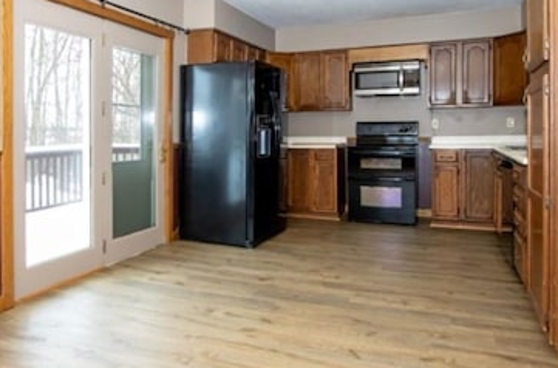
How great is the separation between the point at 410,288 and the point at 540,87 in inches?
63.6

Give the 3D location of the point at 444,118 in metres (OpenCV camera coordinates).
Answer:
(2.05, -0.84, 5.99)

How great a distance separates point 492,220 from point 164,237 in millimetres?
3560

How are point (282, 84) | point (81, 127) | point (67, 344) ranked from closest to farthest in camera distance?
1. point (67, 344)
2. point (81, 127)
3. point (282, 84)

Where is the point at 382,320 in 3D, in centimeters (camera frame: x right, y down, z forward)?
(59, 78, 288)

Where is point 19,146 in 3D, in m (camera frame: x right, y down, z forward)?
(-1.69, -0.25, 2.94)

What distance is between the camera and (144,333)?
2.60 m

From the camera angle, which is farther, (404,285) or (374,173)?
(374,173)

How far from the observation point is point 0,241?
2851 millimetres

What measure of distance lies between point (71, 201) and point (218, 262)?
1297 millimetres

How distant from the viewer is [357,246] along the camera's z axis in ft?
15.2

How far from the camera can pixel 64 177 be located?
3423 mm

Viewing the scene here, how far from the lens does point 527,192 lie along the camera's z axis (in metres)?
2.95

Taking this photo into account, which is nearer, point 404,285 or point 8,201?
point 8,201

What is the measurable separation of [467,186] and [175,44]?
359cm

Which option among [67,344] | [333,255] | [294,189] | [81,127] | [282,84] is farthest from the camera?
[294,189]

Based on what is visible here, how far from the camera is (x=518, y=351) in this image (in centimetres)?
251

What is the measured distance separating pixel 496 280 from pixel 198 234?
2.61 metres

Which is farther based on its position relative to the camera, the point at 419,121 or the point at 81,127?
the point at 419,121

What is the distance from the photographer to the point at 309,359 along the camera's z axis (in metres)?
2.38

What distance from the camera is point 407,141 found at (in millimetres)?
5989

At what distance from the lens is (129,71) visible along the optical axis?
3.97 meters

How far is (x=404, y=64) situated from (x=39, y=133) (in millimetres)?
4351
